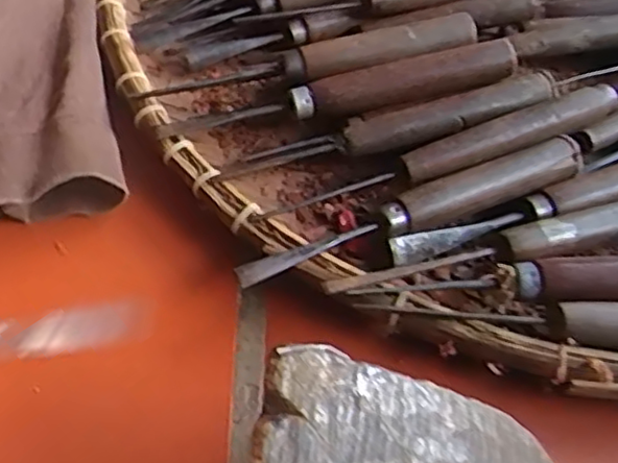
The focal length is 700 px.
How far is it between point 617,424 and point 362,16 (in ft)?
0.813

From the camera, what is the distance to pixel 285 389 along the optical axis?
197 millimetres

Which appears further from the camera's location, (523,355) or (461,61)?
(461,61)

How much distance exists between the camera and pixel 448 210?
0.307m

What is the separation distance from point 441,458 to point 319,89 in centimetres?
19.0

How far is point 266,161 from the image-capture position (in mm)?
343

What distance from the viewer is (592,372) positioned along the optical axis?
0.862ft

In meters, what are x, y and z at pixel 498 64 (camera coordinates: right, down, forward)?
(0.094, -0.083, 0.349)

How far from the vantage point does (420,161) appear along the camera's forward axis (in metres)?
0.316

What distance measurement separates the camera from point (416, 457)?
7.96 inches

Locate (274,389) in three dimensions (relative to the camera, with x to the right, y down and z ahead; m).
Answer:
(-0.010, 0.044, 0.198)

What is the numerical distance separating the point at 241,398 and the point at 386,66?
17.4 centimetres

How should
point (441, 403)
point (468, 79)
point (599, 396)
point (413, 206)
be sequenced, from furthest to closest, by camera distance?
point (468, 79) > point (413, 206) > point (599, 396) > point (441, 403)

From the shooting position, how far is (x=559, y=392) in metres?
0.277

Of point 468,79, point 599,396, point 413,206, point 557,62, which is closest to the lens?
point 599,396

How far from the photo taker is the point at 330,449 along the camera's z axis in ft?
0.628

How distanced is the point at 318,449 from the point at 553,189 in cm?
18.9

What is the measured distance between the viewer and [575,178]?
0.325m

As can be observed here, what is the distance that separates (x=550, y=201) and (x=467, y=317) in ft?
0.271

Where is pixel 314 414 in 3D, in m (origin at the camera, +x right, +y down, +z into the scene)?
(0.002, 0.051, 0.197)

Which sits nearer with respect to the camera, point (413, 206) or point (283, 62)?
point (413, 206)

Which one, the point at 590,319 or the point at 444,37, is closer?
the point at 590,319

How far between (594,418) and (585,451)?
1.9 cm
